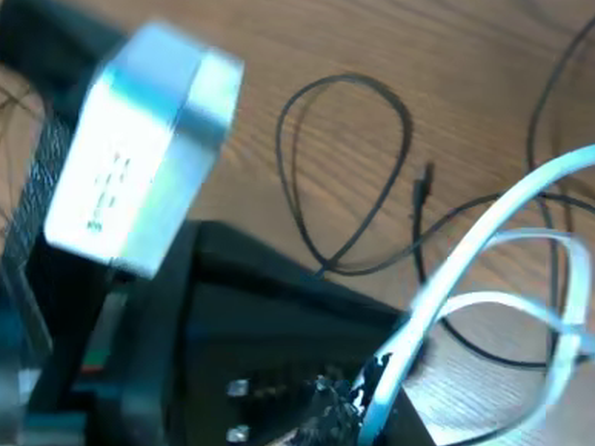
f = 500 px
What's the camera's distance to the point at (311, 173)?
approximately 0.507 metres
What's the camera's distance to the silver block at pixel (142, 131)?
approximately 0.092 metres
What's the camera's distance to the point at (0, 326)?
approximately 0.134 metres
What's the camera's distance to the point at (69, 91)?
approximately 0.096 metres
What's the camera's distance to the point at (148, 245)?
approximately 0.105 metres
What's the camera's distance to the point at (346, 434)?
approximately 0.070 metres
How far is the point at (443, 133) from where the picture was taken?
approximately 0.435 metres
